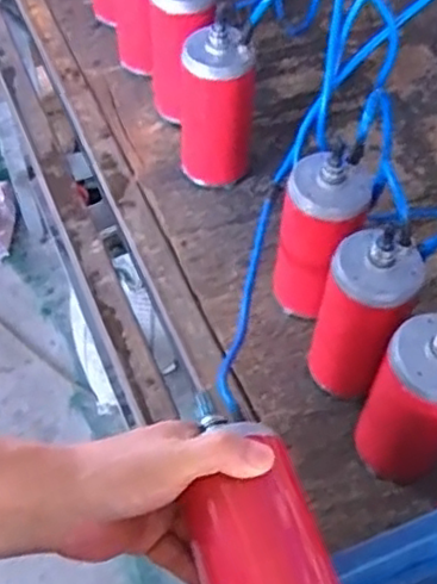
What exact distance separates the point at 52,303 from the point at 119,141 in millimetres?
835

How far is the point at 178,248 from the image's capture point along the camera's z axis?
2.741 ft

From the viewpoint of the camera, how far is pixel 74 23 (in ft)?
3.438

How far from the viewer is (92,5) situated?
106.2 cm

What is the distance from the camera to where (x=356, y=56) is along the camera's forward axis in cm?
71.2

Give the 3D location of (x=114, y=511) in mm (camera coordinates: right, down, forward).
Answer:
(-61, 129, 447)

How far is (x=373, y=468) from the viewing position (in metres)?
0.684

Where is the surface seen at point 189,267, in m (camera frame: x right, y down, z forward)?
(-0.031, -0.026, 0.821)

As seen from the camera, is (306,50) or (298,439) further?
(306,50)

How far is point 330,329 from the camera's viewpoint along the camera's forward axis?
733mm

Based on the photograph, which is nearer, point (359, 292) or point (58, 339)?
point (359, 292)

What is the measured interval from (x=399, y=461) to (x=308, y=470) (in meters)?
0.082

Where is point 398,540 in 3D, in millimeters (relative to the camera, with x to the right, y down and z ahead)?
(123, 169, 510)

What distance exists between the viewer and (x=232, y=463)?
446 mm

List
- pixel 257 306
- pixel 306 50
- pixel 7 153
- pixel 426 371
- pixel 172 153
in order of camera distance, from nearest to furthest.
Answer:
pixel 426 371 < pixel 257 306 < pixel 172 153 < pixel 306 50 < pixel 7 153

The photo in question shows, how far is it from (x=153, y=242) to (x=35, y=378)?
880 mm

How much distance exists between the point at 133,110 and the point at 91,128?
5.8cm

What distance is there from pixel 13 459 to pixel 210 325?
14.06 inches

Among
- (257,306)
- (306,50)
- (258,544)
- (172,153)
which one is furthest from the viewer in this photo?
(306,50)

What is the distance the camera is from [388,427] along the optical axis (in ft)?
2.200

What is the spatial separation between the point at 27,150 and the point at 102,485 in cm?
130.1

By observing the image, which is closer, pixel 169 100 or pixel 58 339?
pixel 169 100

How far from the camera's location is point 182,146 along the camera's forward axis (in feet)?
2.936
